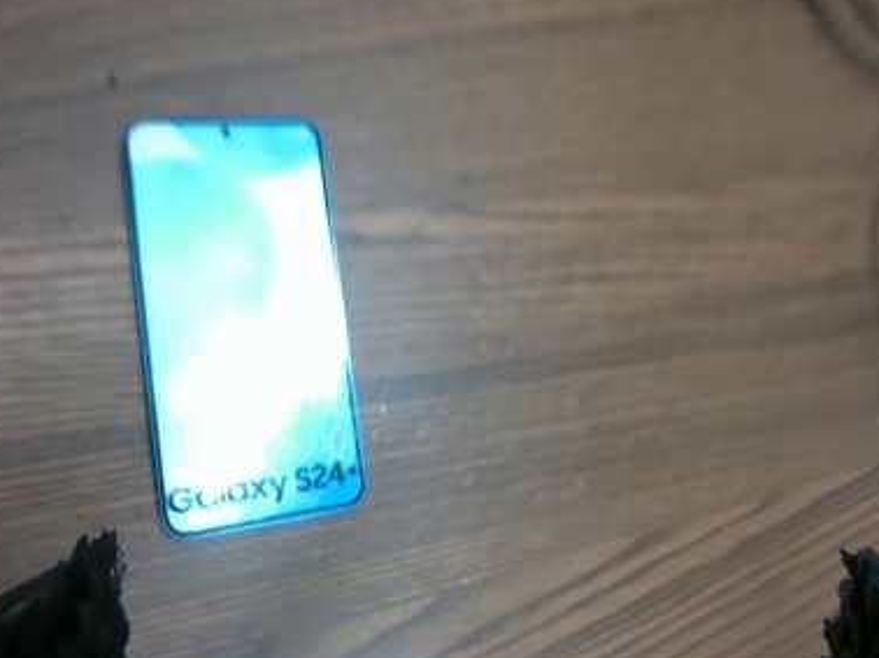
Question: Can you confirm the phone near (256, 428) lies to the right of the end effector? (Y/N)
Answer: N

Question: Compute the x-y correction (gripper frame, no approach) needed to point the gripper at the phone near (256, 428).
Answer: 88 mm to the left / 88 mm down

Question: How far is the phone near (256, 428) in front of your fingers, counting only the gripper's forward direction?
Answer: 171 mm

